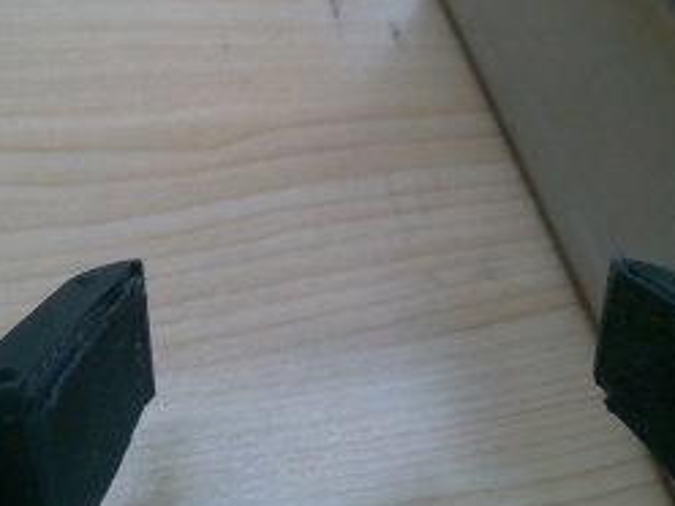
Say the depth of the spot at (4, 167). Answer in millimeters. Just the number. 160
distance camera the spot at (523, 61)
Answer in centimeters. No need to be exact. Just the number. 18
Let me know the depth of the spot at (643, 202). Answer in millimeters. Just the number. 137
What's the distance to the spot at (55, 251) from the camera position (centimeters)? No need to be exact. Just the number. 15
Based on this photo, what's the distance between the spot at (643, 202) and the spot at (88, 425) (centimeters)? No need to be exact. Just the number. 12
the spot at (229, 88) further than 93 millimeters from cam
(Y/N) Y
